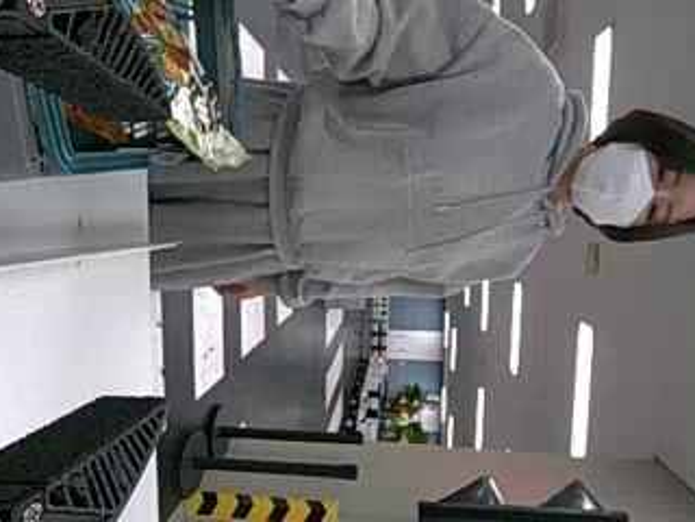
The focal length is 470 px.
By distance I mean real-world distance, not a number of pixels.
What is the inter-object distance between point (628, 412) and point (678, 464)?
0.598 m

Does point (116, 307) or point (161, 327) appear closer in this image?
point (116, 307)

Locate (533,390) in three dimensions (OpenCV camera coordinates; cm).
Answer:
(218.0, 152.0, 552.1)

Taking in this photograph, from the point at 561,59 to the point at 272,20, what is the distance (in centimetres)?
292.5

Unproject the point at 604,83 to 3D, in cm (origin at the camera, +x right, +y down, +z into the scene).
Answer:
(205.2, -141.5, 372.1)

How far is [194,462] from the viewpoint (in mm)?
2413

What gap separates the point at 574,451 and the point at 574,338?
98.8cm

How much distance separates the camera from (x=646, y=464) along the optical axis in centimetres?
282.7

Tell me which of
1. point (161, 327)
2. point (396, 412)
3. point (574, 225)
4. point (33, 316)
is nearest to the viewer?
point (33, 316)

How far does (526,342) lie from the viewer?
586.2cm

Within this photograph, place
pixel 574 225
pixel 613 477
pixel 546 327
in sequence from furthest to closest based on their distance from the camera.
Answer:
pixel 546 327
pixel 574 225
pixel 613 477

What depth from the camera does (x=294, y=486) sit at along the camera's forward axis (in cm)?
259.7

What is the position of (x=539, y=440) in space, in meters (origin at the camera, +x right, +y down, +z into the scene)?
(2.133, 1.992, 5.211)

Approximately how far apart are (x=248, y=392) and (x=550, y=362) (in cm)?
320.5

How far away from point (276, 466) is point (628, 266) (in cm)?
273.2

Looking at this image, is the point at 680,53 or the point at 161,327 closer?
the point at 161,327

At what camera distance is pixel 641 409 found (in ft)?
10.111

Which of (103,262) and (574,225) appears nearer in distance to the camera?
(103,262)

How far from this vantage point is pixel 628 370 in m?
3.266

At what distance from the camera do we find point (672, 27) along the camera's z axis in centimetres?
285.3

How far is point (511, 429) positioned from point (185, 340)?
5.406 m

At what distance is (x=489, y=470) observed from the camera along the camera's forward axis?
9.107 feet

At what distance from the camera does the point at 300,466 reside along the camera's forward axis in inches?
92.88
